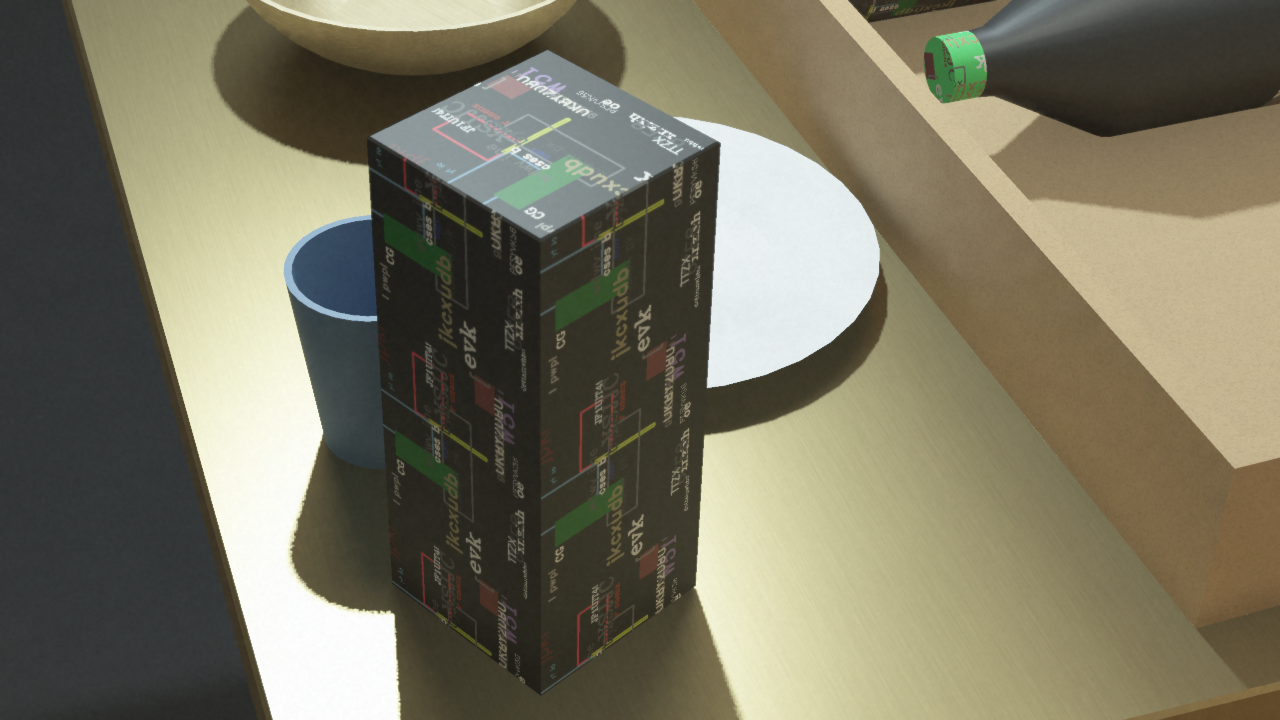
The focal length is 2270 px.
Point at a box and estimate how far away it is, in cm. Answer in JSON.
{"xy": [543, 359], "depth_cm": 68.4}
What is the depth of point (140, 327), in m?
2.350
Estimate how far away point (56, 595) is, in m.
2.038
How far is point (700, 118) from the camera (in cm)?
106.7
